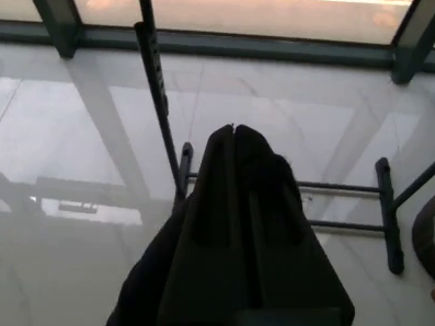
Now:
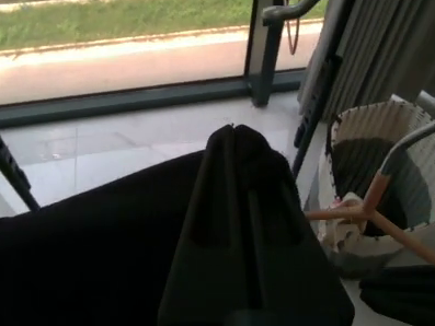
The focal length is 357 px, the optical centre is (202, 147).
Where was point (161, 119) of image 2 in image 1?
[288, 75]
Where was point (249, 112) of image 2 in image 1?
[385, 87]
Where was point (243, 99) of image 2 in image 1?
[381, 71]
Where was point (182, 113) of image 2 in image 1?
[311, 72]
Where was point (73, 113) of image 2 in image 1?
[203, 49]
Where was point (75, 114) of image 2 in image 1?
[204, 50]
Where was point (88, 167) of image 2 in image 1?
[207, 107]
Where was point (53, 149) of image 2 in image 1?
[177, 81]
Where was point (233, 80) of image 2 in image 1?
[377, 48]
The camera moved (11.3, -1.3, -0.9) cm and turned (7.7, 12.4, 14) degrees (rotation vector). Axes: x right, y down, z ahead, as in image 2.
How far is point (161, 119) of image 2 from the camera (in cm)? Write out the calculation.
In image 1: (288, 75)
Lens distortion: small
Without the rotation = (288, 75) rotated by (-7.7, -12.4, -14) degrees = (196, 116)
Parallax in x = 196 − 161 = 35 px
Pixels from centre = 196 − 202 = -6 px
Depth = (focal length × move right − pixels from centre × move ahead) / parallax = (357 × 11.3 − (-6) × (-0.9)) / 35 = (4034.1 − 5.4) / 35 = 4028.7 / 35 = 115.1 cm
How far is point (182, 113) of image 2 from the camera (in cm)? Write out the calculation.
In image 1: (311, 72)
Lens distortion: small
Without the rotation = (311, 72) rotated by (-7.7, -12.4, -14) degrees = (216, 109)
Parallax in x = 216 − 182 = 34 px
Pixels from centre = 216 − 202 = 14 px
Depth = (focal length × move right − pixels from centre × move ahead) / parallax = (357 × 11.3 − 14 × (-0.9)) / 34 = (4034.1 − (-12.6)) / 34 = 4046.7 / 34 = 119.0 cm
